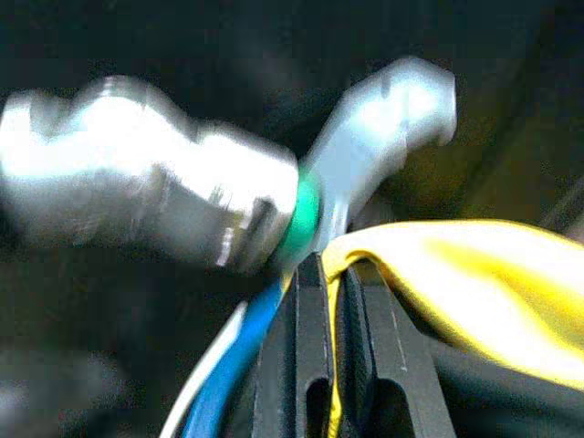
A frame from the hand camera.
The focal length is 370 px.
Quick check: how far is pixel (x=485, y=244) from the yellow garment seen at (x=474, y=282)? In meters, please.
0.011

What is the depth value of the yellow garment seen at (x=474, y=282)? In meters, please.
0.099

Is pixel (x=391, y=133) nearer the camera than pixel (x=478, y=298), or is it the reverse?
pixel (x=478, y=298)

